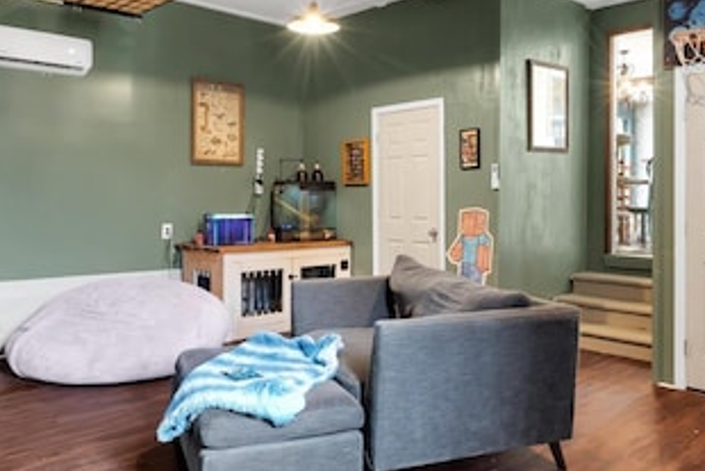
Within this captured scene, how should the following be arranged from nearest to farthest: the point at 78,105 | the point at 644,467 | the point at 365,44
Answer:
the point at 644,467
the point at 78,105
the point at 365,44

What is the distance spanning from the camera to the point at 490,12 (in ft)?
16.9

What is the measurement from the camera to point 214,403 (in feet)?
7.86

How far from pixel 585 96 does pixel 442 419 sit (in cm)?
433

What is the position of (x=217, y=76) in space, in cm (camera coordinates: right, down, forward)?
(-131, -156, 604)

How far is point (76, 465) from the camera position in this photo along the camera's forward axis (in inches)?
119

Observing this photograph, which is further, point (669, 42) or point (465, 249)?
point (465, 249)

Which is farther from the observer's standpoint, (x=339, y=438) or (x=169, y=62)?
(x=169, y=62)

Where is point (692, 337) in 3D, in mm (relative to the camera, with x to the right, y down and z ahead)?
(2207, 652, 4105)

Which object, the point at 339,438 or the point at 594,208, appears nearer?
the point at 339,438

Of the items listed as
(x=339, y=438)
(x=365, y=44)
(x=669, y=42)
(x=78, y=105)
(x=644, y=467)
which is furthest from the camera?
(x=365, y=44)

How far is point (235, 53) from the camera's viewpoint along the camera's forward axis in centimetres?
617

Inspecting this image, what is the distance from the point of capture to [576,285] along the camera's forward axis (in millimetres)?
5867

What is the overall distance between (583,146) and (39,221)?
486 centimetres

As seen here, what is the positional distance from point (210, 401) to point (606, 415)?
2.43 m

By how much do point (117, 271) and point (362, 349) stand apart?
3100mm

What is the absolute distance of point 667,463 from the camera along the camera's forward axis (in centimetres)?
306

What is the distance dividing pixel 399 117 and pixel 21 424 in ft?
12.9

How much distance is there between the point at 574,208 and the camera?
5.89 metres

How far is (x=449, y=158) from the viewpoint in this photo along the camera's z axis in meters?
5.52

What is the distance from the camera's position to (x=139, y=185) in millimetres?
5601

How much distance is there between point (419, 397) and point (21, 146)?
12.9ft

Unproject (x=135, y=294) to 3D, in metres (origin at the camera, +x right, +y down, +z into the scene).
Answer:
(-1.63, 0.43, 4.76)
